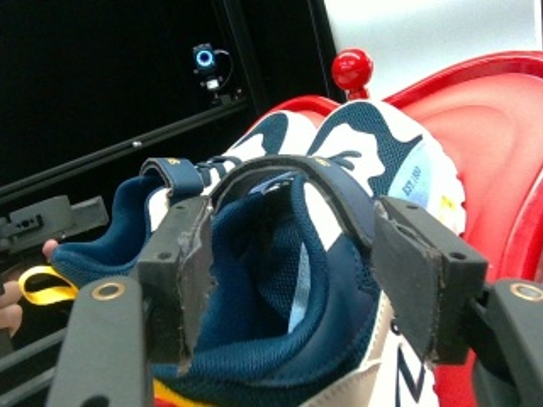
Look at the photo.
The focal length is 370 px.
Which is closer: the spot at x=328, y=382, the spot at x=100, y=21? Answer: The spot at x=328, y=382
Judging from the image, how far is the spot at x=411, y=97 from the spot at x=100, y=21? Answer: 113.8cm
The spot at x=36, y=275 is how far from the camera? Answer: 21.9cm
